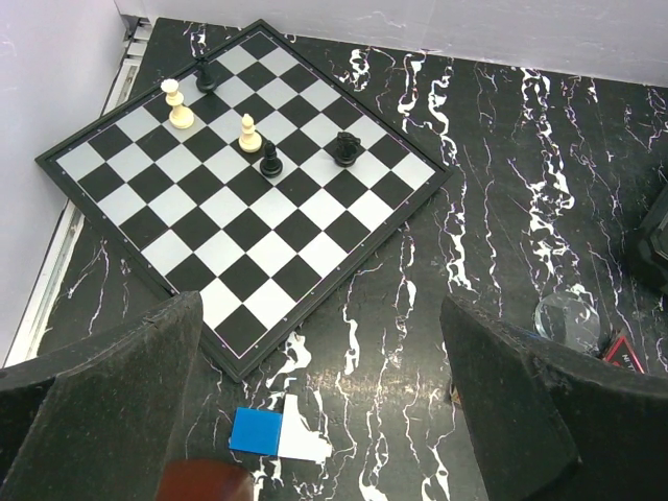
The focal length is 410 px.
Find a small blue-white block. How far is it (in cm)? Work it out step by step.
Position in the image: (256, 430)
Endpoints: (232, 428), (279, 434)
Apparent size = sqrt((279 - 232)**2 + (434 - 428)**2) = 47 px
Real size ~ 3.8 cm
Distance = focal length * real size / apparent size = 410 * 3.8 / 47 = 33.1 cm
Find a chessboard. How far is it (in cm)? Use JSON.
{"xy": [263, 244], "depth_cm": 40.3}
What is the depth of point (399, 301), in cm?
41.4
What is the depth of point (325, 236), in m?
0.412
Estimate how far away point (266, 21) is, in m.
0.530
